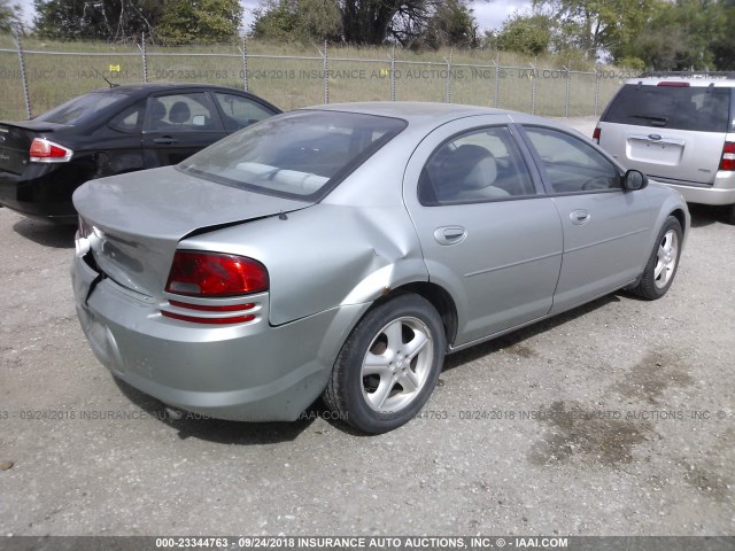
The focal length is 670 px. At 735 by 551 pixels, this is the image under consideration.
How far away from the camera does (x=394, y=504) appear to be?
2.82 meters

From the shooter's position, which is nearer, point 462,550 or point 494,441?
point 462,550

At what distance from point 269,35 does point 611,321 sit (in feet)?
118

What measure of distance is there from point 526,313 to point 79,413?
8.37 ft

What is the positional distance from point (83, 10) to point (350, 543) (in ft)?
123

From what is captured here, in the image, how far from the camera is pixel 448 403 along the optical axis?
12.1 ft

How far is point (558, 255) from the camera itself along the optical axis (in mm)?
4035

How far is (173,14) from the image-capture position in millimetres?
32344

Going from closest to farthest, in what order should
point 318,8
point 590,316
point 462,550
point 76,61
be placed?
1. point 462,550
2. point 590,316
3. point 76,61
4. point 318,8

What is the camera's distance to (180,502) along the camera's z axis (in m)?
2.78

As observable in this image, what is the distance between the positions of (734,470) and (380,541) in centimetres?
178

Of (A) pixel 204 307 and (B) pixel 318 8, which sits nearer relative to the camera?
(A) pixel 204 307

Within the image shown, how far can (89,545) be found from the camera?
2529 millimetres

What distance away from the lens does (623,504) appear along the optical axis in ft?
9.46

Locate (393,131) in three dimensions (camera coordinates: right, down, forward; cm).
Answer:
(14, -76, 352)

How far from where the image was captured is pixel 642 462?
3209 mm

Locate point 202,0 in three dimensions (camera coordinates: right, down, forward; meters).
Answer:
(-8.31, -13.86, 33.53)

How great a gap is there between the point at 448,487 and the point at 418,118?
76.4 inches

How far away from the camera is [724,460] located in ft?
10.6

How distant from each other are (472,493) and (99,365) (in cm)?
232

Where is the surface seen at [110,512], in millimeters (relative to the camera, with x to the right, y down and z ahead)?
(-1045, 965, 2707)

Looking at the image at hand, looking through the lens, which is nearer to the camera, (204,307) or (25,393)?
(204,307)

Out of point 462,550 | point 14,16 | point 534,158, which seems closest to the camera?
point 462,550
